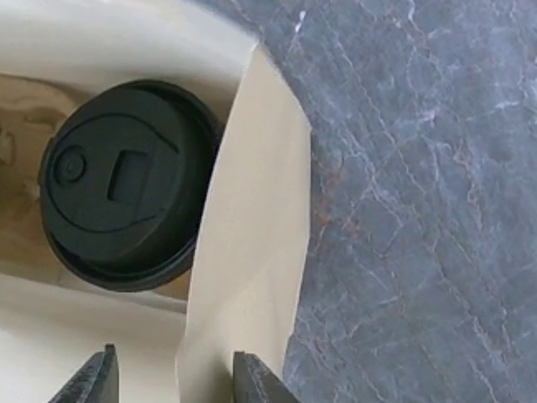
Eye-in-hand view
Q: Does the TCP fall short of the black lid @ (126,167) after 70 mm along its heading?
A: yep
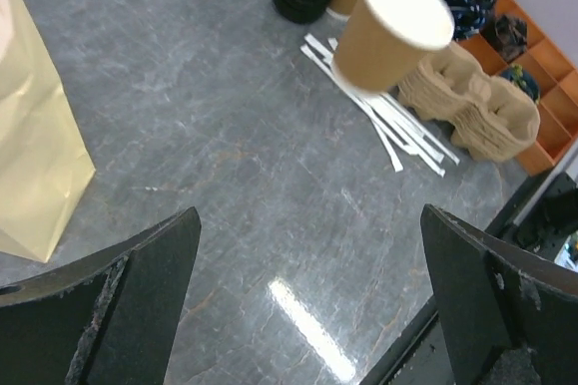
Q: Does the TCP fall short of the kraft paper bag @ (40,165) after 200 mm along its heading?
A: nope
